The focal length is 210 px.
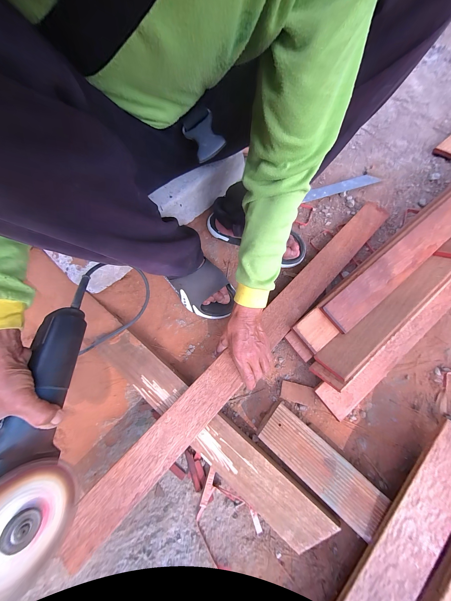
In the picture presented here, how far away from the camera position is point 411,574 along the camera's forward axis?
27.6 centimetres

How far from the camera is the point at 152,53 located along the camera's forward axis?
160mm

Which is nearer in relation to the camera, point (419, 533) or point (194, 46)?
point (194, 46)

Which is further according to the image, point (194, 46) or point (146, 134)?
point (146, 134)

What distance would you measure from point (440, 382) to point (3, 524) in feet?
2.213

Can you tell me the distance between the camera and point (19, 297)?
25.5 cm

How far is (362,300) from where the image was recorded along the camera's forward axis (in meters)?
0.403

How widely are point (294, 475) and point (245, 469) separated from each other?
0.080 meters

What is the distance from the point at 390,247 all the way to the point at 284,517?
0.530m

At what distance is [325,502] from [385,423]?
182mm

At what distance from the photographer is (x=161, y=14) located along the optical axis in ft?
0.443

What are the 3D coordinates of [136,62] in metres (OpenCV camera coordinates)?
(-0.072, -0.191, 0.165)

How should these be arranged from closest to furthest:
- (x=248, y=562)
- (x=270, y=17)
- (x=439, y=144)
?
(x=270, y=17), (x=248, y=562), (x=439, y=144)

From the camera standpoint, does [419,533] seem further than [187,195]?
No

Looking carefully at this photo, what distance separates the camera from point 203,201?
1.719 feet

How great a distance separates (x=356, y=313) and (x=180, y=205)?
438 mm

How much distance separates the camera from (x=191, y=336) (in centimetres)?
46.6

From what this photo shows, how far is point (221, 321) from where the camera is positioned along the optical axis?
1.549ft

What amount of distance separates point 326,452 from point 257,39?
515 mm

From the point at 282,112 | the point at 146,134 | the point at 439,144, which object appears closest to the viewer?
the point at 282,112

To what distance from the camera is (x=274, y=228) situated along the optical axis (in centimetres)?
28.8

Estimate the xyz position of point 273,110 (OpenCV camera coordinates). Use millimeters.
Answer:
(48, -192, 207)

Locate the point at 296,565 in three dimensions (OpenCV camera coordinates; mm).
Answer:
(113, 421, 327)
